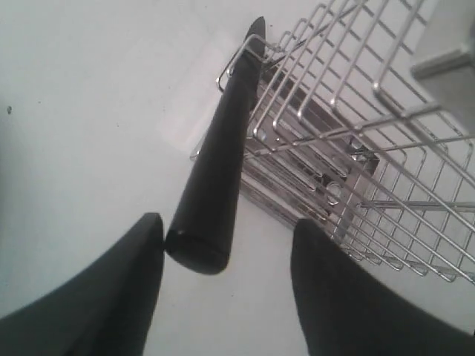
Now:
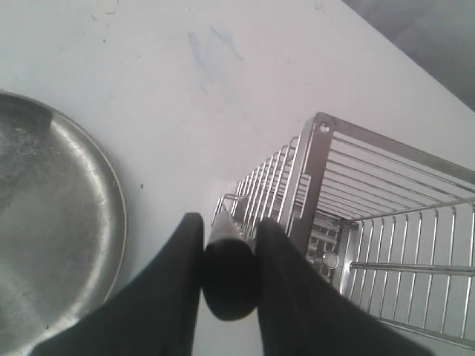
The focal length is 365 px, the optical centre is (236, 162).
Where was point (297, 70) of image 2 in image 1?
out of view
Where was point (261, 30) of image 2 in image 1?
out of view
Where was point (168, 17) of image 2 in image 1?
out of view
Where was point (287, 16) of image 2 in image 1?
out of view
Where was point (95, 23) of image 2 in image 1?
out of view
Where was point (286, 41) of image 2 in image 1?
out of view
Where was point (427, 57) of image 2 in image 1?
out of view
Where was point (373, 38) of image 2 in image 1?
out of view
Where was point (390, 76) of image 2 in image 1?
out of view
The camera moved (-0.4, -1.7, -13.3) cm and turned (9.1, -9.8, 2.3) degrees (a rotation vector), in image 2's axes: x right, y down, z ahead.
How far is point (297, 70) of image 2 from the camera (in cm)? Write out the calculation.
Match in image 1: out of view, so can't triangulate
Depth ≈ 44.8 cm
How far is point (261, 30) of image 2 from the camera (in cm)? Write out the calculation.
Match in image 1: out of view, so can't triangulate
Depth ≈ 45.0 cm
